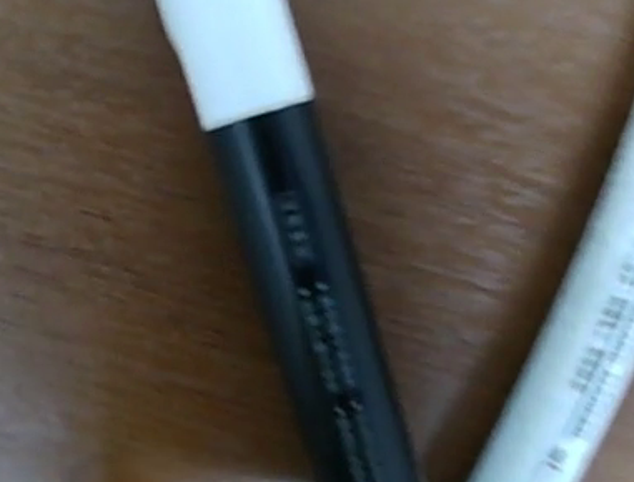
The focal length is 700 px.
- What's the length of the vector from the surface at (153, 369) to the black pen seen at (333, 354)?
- The distance is about 2.8 cm.
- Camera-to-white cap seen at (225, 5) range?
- Looks like 8.3 cm.
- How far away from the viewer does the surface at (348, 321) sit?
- I'd estimate 9.0 cm.
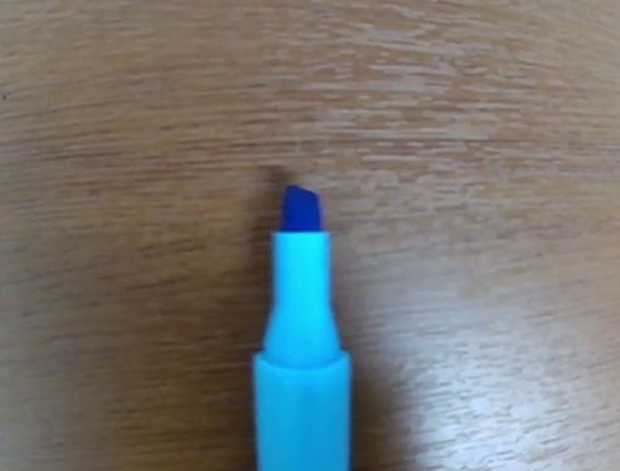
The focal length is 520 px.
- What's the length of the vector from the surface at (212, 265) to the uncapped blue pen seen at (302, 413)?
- The distance is about 2.8 cm.
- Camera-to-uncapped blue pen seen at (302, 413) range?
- Looks like 7.2 cm.
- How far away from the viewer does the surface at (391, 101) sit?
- I'd estimate 8.7 cm.
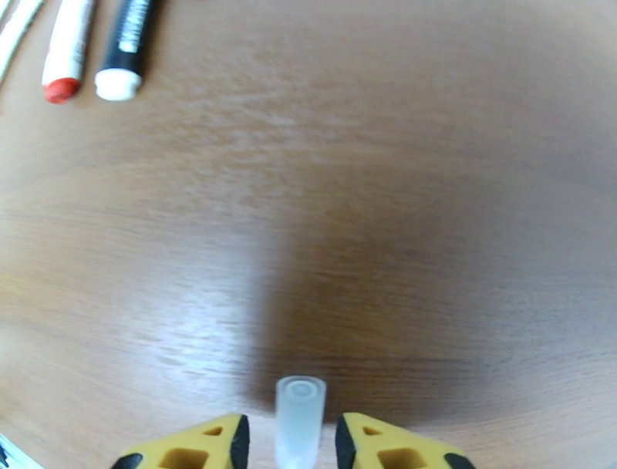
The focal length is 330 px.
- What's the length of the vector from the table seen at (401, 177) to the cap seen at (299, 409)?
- The distance is about 8.3 cm.
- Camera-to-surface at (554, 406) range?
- Looks like 9.6 cm.
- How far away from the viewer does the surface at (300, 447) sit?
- I'd estimate 10.7 cm.
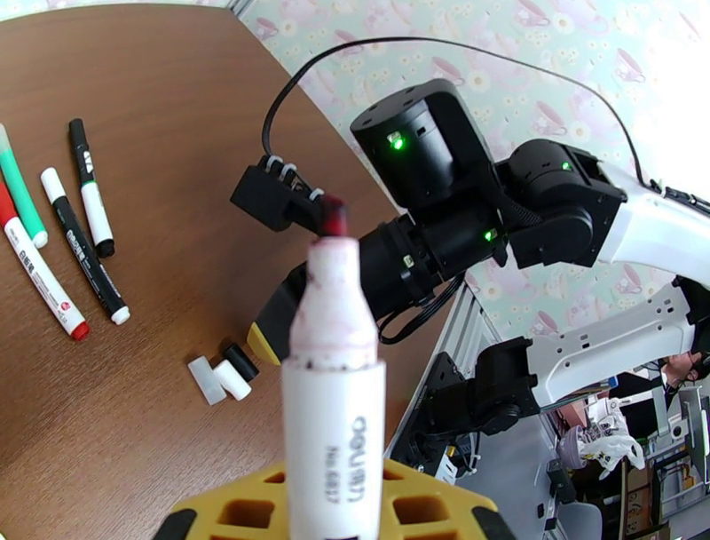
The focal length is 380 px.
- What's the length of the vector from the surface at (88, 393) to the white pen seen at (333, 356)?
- The distance is about 23.6 cm.
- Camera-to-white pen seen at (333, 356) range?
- Looks like 4.6 cm.
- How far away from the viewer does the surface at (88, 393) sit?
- I'd estimate 20.1 cm.
